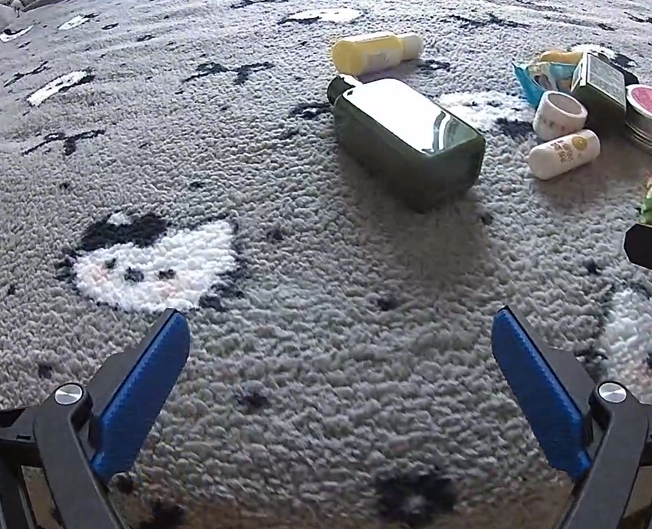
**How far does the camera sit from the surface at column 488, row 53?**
~29.6 centimetres

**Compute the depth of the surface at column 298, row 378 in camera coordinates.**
~14.4 centimetres

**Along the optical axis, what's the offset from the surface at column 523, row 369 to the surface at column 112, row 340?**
~5.9 centimetres

